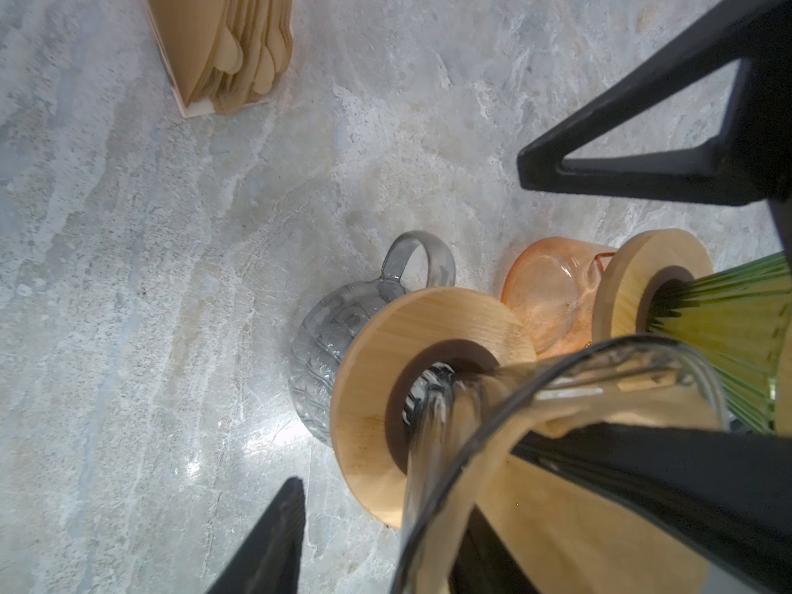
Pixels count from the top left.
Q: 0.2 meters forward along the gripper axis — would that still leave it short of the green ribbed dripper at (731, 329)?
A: No.
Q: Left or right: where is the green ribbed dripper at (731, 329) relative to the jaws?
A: Right.
